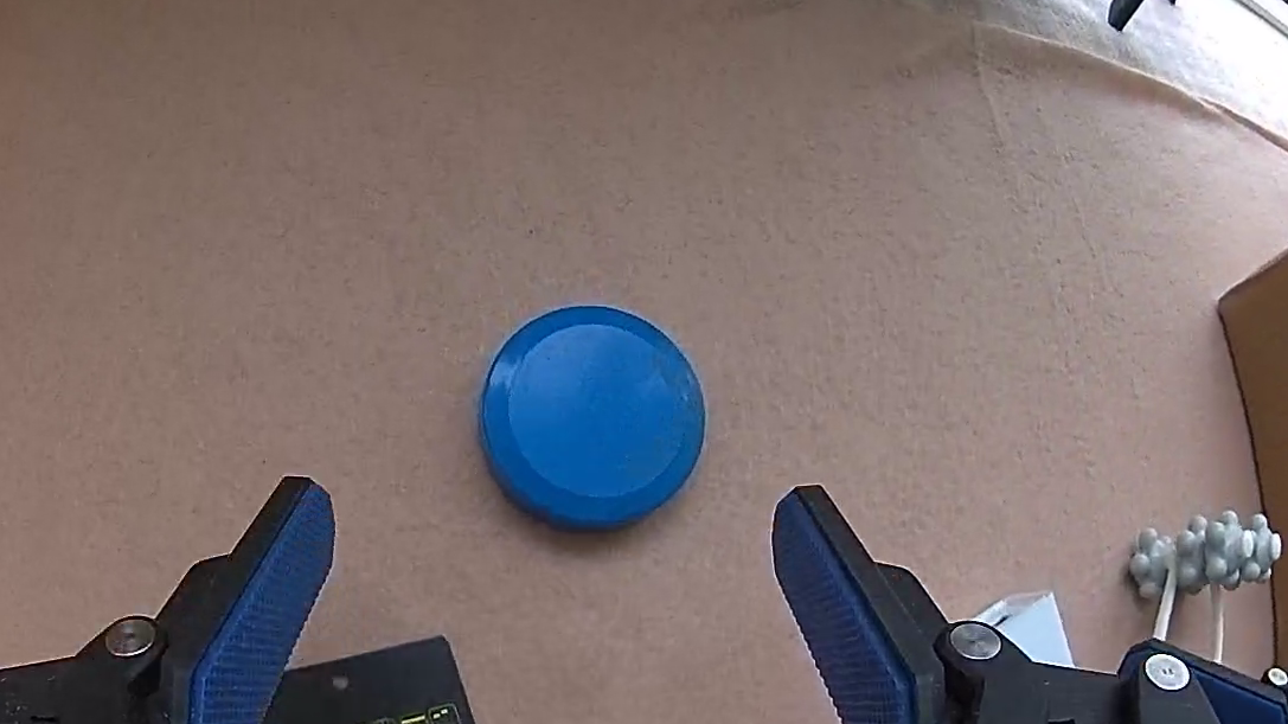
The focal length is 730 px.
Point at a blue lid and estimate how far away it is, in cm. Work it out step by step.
Position in the image: (593, 418)
Endpoints: (479, 418), (705, 418)
Size in the image = 705 - 479 = 226 px
Physical size ≈ 5.0 cm
Distance = focal length * physical size / size in the image = 730 * 5.0 / 226 = 16.2 cm
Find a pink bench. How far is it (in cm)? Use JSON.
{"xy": [77, 220], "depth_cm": 16.7}
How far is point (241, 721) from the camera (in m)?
0.072
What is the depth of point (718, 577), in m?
0.158
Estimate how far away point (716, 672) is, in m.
0.148
